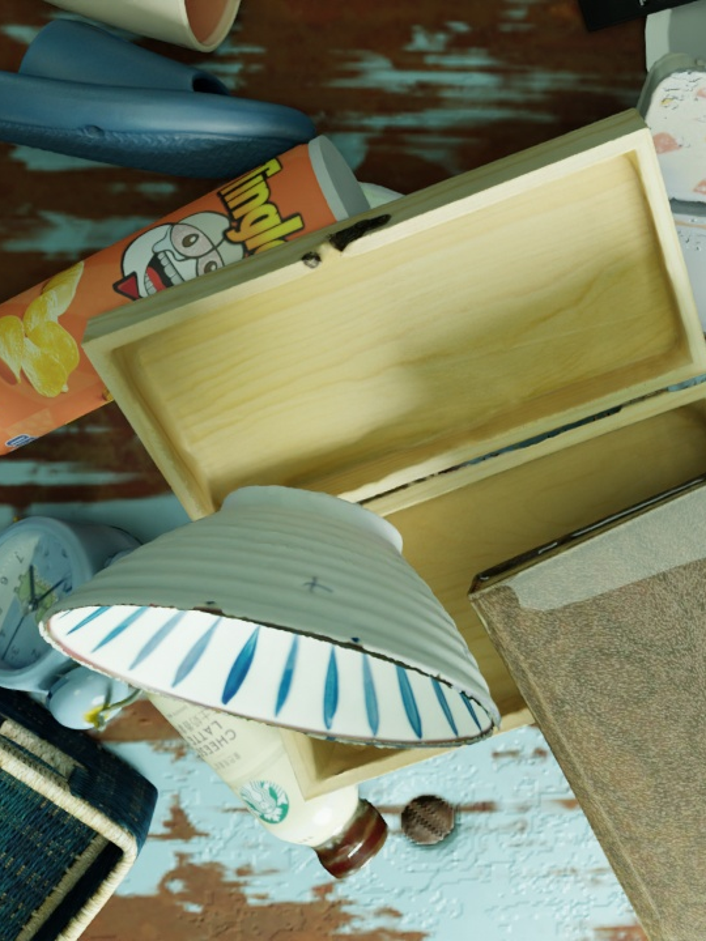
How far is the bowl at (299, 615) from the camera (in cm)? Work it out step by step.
Edges: (51, 606), (497, 726)
Physical size: about 18.1 cm
Apparent size = sqrt((497 - 51)^2 + (726 - 606)^2) = 462 px
Focal length: about 1200 px
Depth = focal length * physical size / apparent size = 1200 * 18.1 / 462 = 47.0 cm
